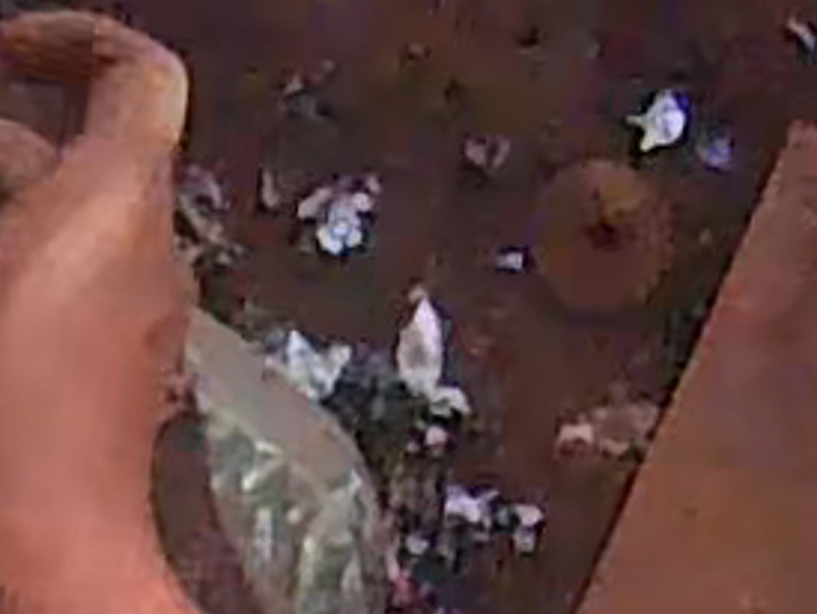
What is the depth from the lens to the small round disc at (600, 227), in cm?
88.8
